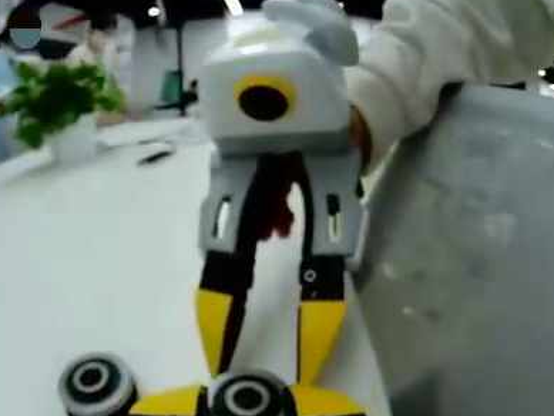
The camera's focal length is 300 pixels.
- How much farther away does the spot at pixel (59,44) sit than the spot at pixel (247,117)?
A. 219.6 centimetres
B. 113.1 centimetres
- A
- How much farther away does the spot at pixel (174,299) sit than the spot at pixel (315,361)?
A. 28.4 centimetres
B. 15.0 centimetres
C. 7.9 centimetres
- C
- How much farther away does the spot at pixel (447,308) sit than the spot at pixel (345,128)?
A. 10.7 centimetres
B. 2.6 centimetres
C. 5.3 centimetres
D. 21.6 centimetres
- B
